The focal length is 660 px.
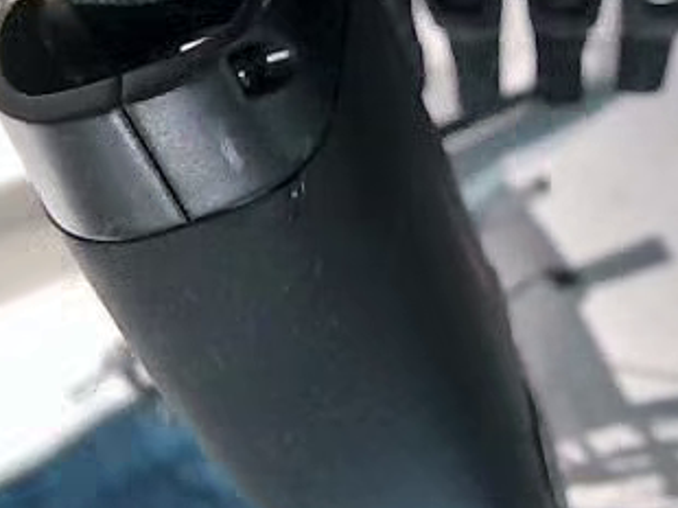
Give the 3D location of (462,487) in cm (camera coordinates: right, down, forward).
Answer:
(1.7, 3.1, 9.0)

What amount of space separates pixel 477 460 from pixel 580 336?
0.718 m

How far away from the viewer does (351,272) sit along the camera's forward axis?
0.232 ft

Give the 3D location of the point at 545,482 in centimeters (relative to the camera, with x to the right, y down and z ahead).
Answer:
(3.2, 3.6, 10.3)

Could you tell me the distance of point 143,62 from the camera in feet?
0.218

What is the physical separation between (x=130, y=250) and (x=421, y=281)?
0.029 metres

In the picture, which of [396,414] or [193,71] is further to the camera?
[396,414]

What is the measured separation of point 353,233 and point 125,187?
0.021 m

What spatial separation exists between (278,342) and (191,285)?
0.43 inches

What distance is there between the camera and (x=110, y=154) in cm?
6.3

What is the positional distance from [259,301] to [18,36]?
33mm

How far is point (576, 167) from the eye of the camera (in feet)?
2.204

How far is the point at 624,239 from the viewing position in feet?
2.176

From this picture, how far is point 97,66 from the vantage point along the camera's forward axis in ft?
0.225

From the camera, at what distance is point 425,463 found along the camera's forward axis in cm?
8.6

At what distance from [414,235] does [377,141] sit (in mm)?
12

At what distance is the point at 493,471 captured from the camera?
9.0 cm

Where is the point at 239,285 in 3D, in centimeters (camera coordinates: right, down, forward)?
(-1.0, 0.3, 7.0)

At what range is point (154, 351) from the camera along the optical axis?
0.251 ft
